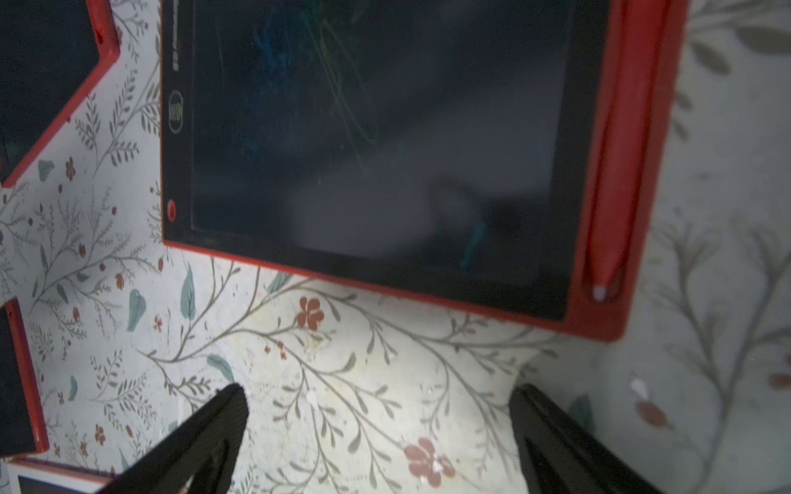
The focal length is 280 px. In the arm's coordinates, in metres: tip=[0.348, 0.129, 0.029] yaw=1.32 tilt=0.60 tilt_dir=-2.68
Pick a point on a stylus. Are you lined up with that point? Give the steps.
Stylus: at (619, 167)
Spot straight below the gripper: (405, 374)
Offset right in the image ≈ 0.067 m
Offset up in the image ≈ 0.072 m
Image right, in the arm's axes = (cos(yaw), sin(yaw)) = (cos(1.32), sin(1.32)) = (0.248, 0.969)
Image up, in the arm's axes = (-sin(yaw), cos(yaw)) = (-0.969, 0.248)
Move = offset right × image right + offset up × image up = 0.067 × (0.248, 0.969) + 0.072 × (-0.969, 0.248) = (-0.053, 0.083) m
Goal = tip + move = (0.348, 0.129) + (-0.053, 0.083) = (0.295, 0.212) m
Length of the move = √((-0.053)² + 0.083²) = 0.098 m
Lined up (within 0.02 m)? 0.098 ≥ 0.02, so no
